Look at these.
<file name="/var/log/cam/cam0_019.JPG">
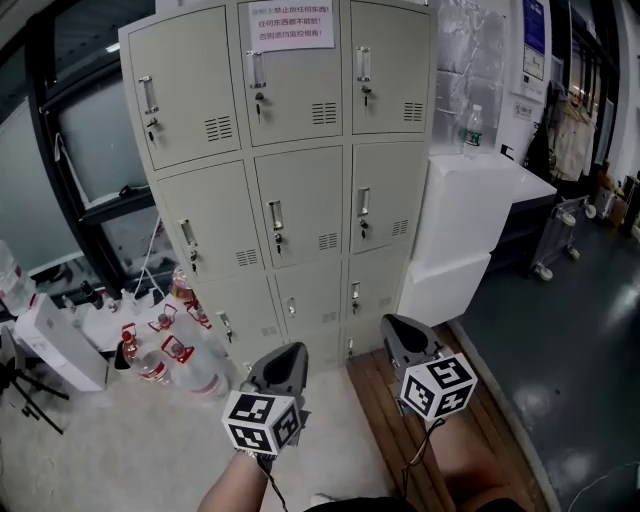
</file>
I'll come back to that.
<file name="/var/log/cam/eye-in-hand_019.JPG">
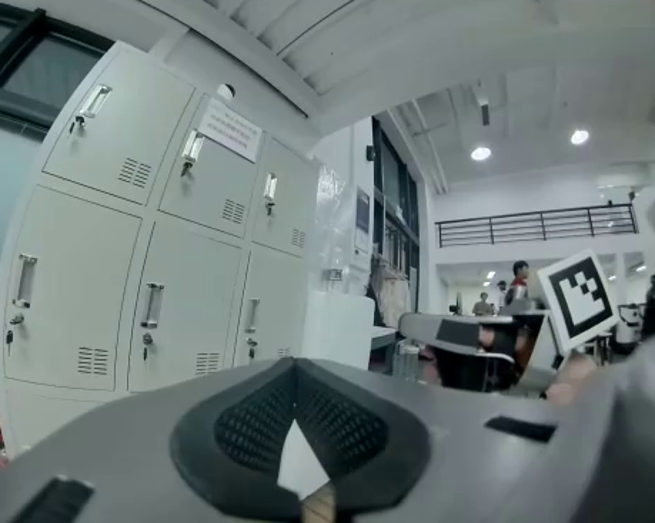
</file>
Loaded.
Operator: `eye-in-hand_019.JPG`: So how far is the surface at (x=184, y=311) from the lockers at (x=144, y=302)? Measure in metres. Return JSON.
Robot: {"answer_m": 0.10}
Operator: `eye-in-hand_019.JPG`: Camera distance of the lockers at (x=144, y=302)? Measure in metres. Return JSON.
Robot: {"answer_m": 0.39}
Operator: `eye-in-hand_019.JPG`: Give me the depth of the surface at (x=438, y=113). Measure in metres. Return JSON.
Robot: {"answer_m": 4.15}
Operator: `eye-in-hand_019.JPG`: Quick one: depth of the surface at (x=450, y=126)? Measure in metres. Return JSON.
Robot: {"answer_m": 4.40}
